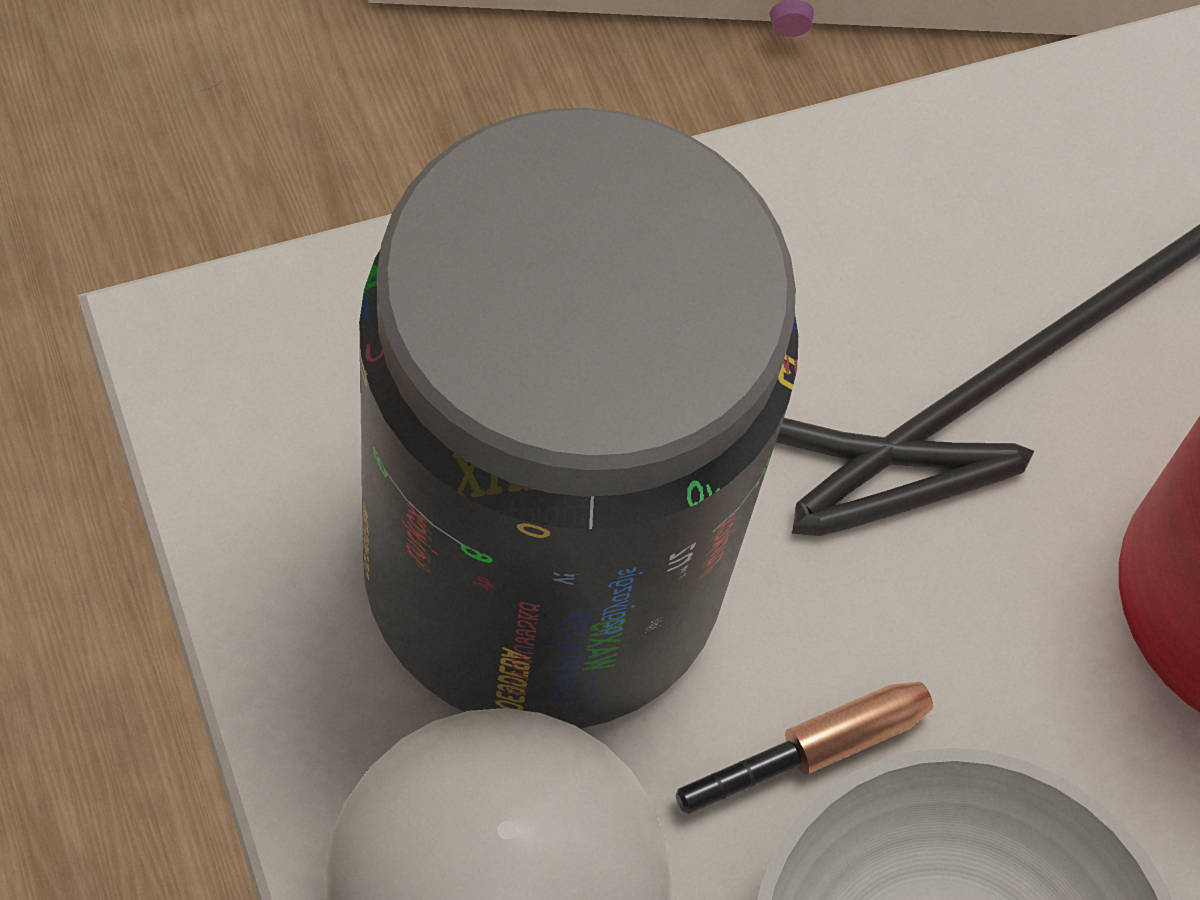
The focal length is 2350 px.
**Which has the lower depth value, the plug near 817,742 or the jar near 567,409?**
jar

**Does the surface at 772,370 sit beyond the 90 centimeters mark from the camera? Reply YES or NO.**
NO

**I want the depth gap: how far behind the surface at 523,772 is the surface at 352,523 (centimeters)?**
9.7

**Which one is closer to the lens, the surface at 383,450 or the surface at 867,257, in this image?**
surface at 383,450

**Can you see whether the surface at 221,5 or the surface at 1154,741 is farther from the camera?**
surface at 221,5

